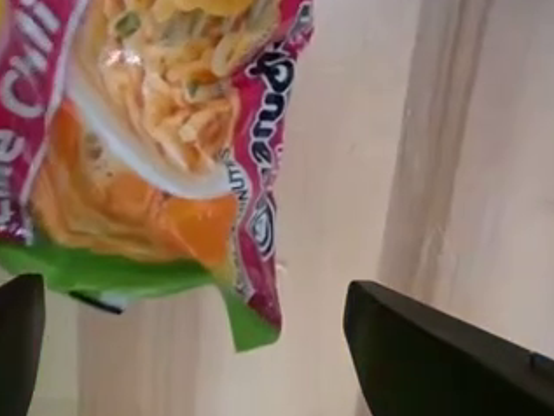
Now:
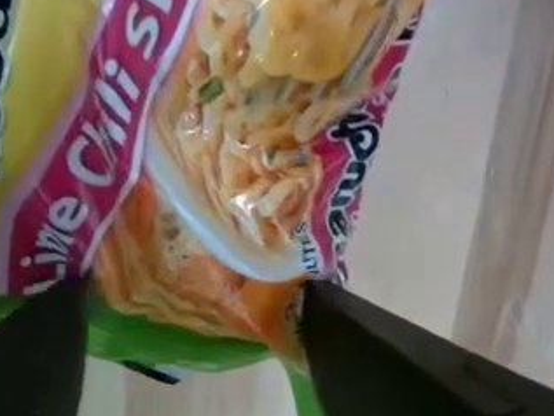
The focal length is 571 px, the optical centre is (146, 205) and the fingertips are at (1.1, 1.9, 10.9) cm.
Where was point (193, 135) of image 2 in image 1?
[113, 66]
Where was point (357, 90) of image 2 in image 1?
[265, 23]
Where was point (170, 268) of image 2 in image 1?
[98, 188]
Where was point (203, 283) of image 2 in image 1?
[131, 202]
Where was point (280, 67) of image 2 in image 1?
[190, 2]
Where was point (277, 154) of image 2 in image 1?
[198, 89]
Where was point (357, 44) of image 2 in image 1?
out of view
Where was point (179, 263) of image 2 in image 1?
[105, 181]
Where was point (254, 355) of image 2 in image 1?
[191, 280]
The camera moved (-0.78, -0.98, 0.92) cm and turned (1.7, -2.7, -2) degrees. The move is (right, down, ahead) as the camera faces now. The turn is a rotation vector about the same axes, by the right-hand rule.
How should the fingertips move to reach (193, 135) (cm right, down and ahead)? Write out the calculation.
Match in image 1: (113, 66)
Lens distortion: small
With the camera's turn undone = (113, 66) rotated by (-1.7, 2.7, 2) degrees = (145, 83)
Disparity in y = 83 - 135 = -52 px
Pixels from centre = 83 - 205 = -122 px
Depth = (focal length * move down - pixels from centre * move ahead) / disparity = (571 * (-0.98) - (-122) * 0.92) / (-52) = (-559.58 - (-112.24)) / (-52) = -447.34 / (-52) = 8.6 cm
Right of the camera = (x - centre x) * depth / focal length = (193 - 146) * 8.6 / 571 = 0.7 cm
Down from the camera = (y - centre y) * depth / focal length = (135 - 205) * 8.6 / 571 = -1.1 cm
From the fingertips = (right, down, depth) - fingertips = (0.7, -1.1, 8.6) - (1.1, 1.9, 10.9) = (-0.4, -3.0, -2.3) cm
Between the fingers? no
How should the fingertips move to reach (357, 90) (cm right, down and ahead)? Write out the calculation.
Match in image 1: (265, 23)
Lens distortion: small
With the camera's turn undone = (265, 23) rotated by (-1.7, 2.7, 2) degrees = (298, 44)
Disparity in x = 298 - 357 = -59 px
Pixels from centre = 298 - 146 = 152 px
Depth = (focal length * move right - pixels from centre * move ahead) / disparity = (571 * (-0.78) - 152 * 0.92) / (-59) = (-445.38 - 139.84) / (-59) = -585.22 / (-59) = 9.9 cm
Right of the camera = (x - centre x) * depth / focal length = (357 - 146) * 9.9 / 571 = 3.7 cm
Down from the camera = (y - centre y) * depth / focal length = (90 - 205) * 9.9 / 571 = -2.0 cm
From the fingertips = (right, down, depth) - fingertips = (3.7, -2.0, 9.9) - (1.1, 1.9, 10.9) = (2.6, -3.9, -1.0) cm
Between the fingers? no
